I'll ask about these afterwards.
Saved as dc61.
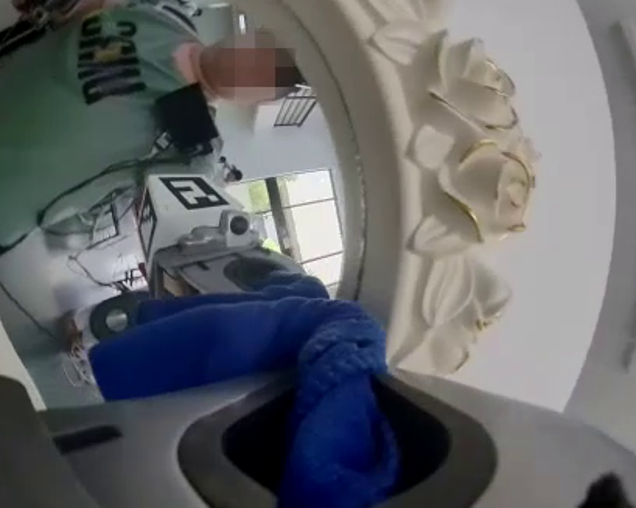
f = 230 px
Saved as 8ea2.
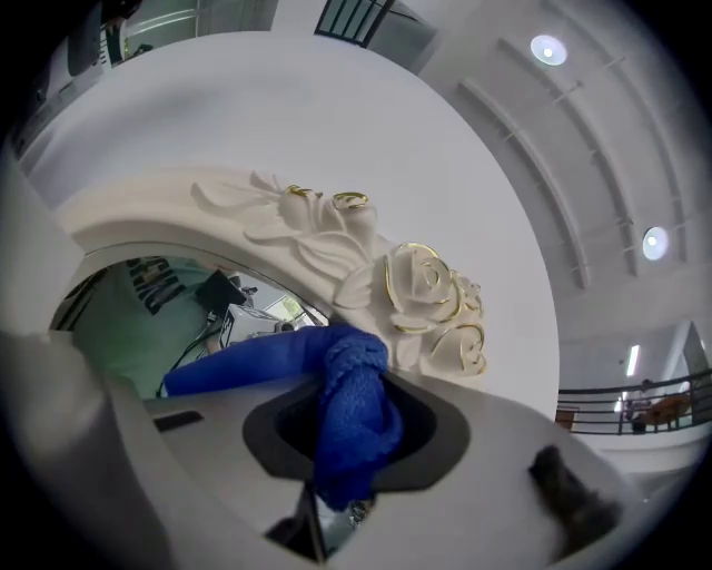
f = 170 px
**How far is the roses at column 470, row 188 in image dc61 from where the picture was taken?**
about 8.6 cm

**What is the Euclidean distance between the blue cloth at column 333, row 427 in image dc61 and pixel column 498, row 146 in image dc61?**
about 13.2 cm

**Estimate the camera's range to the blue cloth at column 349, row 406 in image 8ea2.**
about 7.1 cm

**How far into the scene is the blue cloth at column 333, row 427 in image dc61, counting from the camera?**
about 7.2 cm

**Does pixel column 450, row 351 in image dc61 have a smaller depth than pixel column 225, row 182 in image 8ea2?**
no

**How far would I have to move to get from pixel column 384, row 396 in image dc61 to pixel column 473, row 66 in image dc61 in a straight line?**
about 14.8 cm

